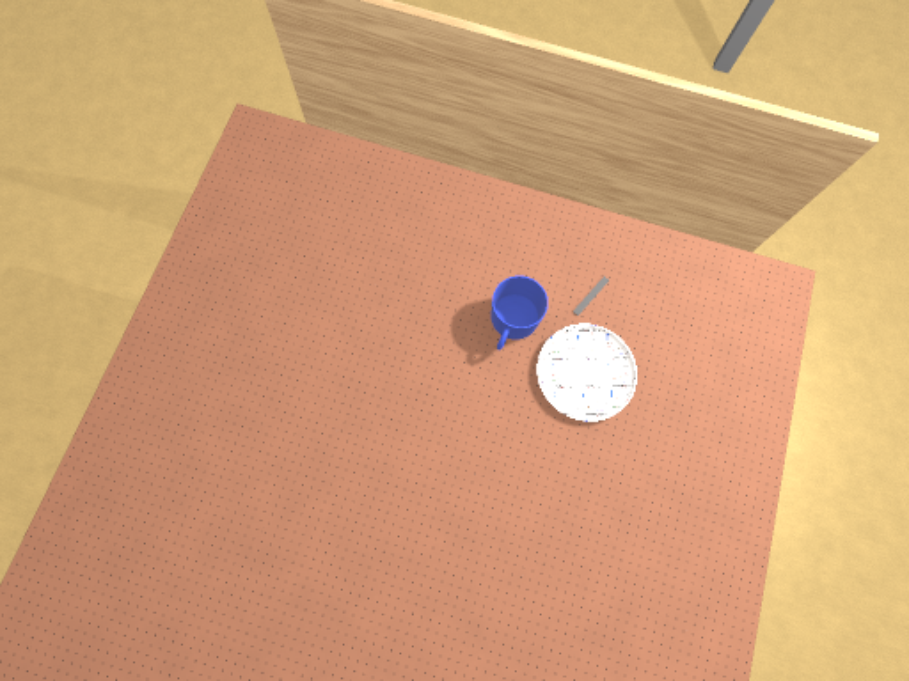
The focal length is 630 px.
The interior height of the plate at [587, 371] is 15mm.
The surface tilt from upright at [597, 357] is 90°.
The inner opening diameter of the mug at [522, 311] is 94mm.
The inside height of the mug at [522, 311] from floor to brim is 80mm.
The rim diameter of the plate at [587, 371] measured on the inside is 177mm.
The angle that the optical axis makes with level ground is 74°.
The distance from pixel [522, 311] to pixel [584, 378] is 172mm.
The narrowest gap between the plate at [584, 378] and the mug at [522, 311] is 30mm.
